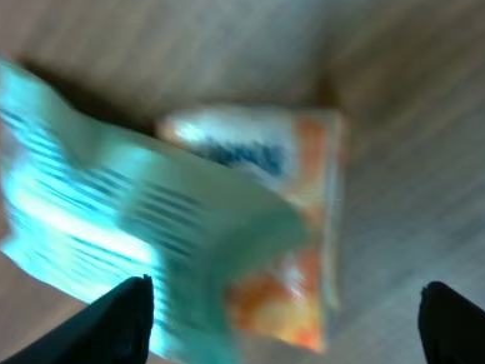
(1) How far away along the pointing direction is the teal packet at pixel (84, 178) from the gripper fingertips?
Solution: It's 4.1cm.
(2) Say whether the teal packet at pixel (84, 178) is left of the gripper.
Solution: Yes.
